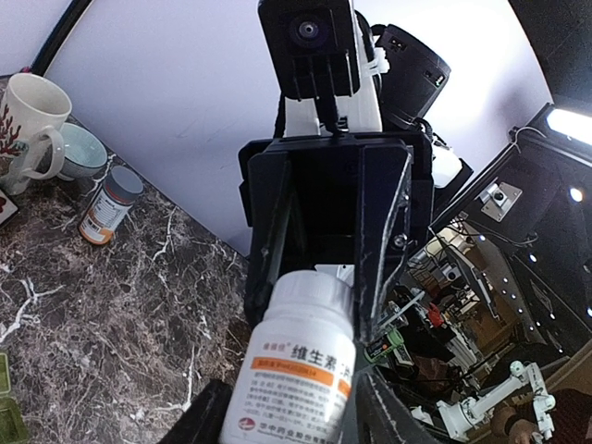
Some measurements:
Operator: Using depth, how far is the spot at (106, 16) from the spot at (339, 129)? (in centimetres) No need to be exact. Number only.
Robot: 70
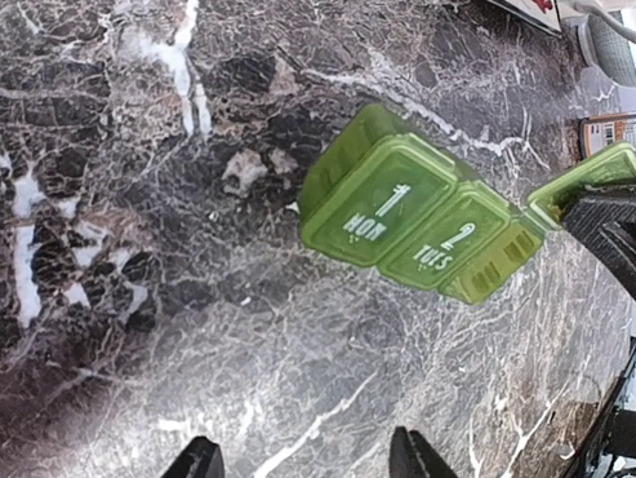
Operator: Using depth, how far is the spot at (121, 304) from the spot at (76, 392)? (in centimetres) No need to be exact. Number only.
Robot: 3
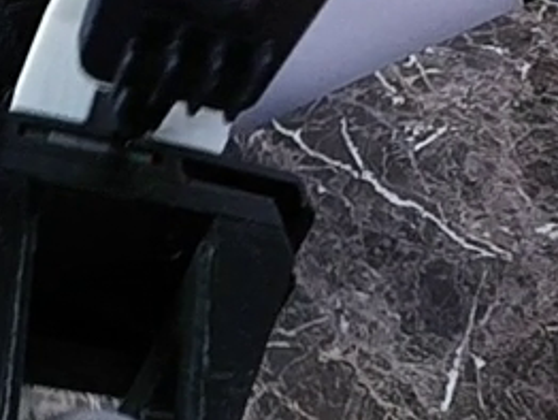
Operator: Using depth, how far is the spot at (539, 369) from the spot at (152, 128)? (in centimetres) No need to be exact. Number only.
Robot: 35
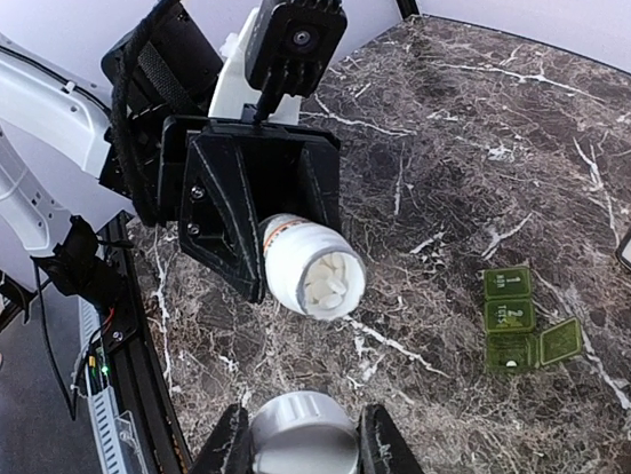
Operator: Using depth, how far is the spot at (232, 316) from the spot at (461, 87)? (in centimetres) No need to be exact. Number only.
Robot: 43
